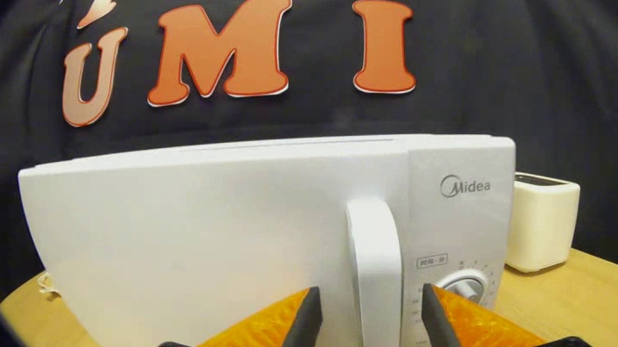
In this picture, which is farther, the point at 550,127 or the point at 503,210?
the point at 550,127

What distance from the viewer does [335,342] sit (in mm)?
142

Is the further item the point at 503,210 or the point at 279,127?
the point at 279,127

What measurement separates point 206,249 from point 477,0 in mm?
895

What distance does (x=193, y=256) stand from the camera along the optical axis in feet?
0.474

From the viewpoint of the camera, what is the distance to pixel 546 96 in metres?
0.491

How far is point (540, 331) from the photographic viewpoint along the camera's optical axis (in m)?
0.183

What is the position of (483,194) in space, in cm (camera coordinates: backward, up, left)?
(-13.5, -1.4, -10.0)

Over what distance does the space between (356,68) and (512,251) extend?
56.4 cm

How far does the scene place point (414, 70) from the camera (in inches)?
23.40

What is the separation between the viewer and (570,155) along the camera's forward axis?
1.556 feet

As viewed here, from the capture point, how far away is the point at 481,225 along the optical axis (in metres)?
0.137

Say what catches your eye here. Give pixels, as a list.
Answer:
- wooden table [615,306]

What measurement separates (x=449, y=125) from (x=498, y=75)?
21.4 cm

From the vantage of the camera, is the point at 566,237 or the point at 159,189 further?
the point at 566,237

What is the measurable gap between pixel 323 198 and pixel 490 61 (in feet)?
2.259

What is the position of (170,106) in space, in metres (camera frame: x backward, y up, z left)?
(-0.632, 0.191, 0.366)

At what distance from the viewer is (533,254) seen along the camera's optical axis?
0.297 meters
